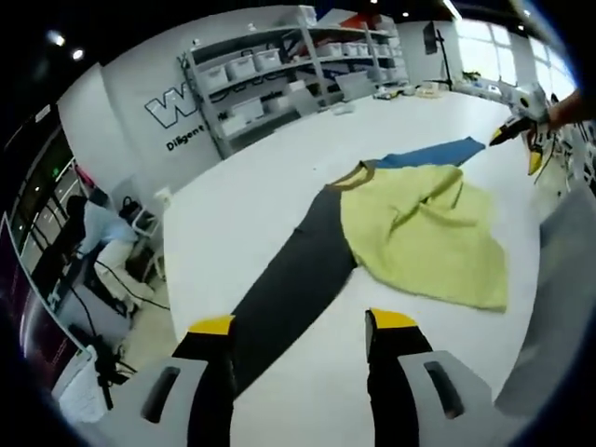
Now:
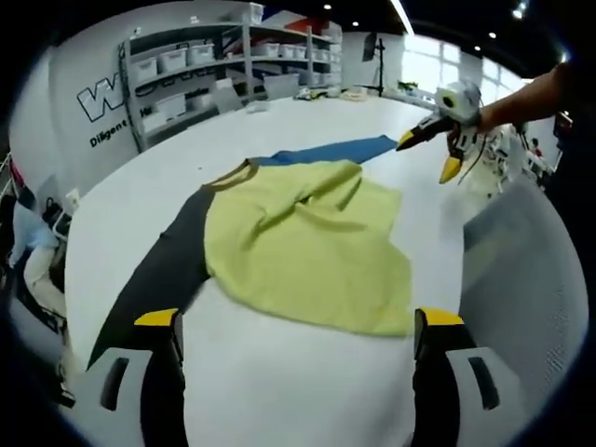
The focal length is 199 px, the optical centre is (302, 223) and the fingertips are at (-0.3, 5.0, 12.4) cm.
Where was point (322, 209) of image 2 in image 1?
[439, 209]
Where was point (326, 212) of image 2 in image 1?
[443, 211]
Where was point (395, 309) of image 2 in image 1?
[498, 289]
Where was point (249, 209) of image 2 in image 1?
[382, 208]
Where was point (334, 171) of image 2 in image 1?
[444, 175]
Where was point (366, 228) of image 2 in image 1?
[476, 224]
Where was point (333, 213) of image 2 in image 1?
[448, 212]
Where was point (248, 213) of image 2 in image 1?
[383, 212]
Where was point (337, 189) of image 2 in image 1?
[448, 190]
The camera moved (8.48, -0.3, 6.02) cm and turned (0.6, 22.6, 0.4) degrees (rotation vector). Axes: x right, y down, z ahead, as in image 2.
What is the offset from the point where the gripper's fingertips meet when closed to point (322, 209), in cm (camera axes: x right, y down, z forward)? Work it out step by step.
In image 1: (439, 209)
Lens distortion: too large to triangulate
Depth ≈ 30.1 cm
Right of the camera = (x − centre x) × depth / focal length = (322 − 302) × 30.1 / 199 = 3.0 cm
Down from the camera = (y − centre y) × depth / focal length = (209 − 223) × 30.1 / 199 = -2.1 cm
From the fingertips = (right, down, depth) − fingertips = (3.0, -2.1, 30.1) − (-0.3, 5.0, 12.4) = (3.3, -7.1, 17.7) cm
Between the fingers? no
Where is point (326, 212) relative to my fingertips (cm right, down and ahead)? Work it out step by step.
In image 1: (443, 211)
Lens distortion: too large to triangulate
Depth ≈ 29.6 cm
Right of the camera = (x − centre x) × depth / focal length = (326 − 302) × 29.6 / 199 = 3.6 cm
Down from the camera = (y − centre y) × depth / focal length = (212 − 223) × 29.6 / 199 = -1.6 cm
From the fingertips = (right, down, depth) − fingertips = (3.6, -1.6, 29.6) − (-0.3, 5.0, 12.4) = (3.9, -6.6, 17.2) cm
Between the fingers? no
